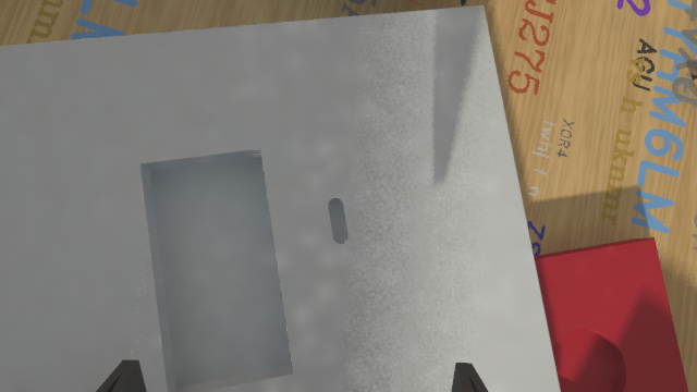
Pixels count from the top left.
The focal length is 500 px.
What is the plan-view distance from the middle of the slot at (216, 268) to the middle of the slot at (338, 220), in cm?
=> ~4 cm.
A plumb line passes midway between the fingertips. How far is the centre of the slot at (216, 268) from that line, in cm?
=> ~3 cm.
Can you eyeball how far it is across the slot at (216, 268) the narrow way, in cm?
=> ~3 cm.
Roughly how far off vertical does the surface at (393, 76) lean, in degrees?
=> ~90 deg.
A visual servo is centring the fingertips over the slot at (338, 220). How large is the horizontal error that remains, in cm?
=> ~4 cm.
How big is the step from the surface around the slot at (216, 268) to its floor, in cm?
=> ~1 cm.
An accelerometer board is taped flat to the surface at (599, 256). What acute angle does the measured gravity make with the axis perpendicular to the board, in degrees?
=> ~0 deg.
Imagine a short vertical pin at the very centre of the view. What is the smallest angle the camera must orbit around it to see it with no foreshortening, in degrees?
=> ~79 deg.
